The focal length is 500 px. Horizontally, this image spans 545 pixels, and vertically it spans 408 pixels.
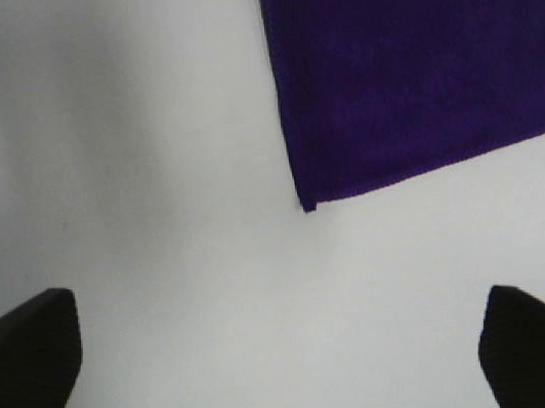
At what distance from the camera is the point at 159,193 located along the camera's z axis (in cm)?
18.4

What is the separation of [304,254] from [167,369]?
0.070m

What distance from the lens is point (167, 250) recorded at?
0.189m

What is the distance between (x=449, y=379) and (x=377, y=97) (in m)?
0.149

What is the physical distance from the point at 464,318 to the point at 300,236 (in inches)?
4.20

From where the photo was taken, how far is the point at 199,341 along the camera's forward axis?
0.654 feet

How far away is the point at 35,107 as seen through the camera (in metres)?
0.164

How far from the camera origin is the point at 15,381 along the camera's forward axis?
9.5cm

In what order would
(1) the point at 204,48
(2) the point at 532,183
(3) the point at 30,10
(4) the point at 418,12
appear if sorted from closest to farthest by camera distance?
1. (3) the point at 30,10
2. (1) the point at 204,48
3. (4) the point at 418,12
4. (2) the point at 532,183

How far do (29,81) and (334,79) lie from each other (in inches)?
4.38

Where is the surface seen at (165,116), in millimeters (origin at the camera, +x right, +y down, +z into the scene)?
(-38, -32, 181)

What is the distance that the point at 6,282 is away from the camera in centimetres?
16.8

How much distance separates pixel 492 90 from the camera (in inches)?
9.48

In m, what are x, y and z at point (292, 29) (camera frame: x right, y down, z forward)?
(0.008, -0.068, 0.194)

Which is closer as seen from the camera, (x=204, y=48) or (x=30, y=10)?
(x=30, y=10)

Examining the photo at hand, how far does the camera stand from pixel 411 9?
0.214 metres

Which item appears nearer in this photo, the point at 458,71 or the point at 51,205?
the point at 51,205

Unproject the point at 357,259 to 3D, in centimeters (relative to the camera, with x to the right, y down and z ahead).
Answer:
(3.8, 2.5, 22.5)

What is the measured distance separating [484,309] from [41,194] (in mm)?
216

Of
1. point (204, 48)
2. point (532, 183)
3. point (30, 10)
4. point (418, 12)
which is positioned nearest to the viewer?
point (30, 10)

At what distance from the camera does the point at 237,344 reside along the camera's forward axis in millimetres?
206

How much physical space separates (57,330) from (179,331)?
89mm

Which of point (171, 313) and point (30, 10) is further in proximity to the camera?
point (171, 313)
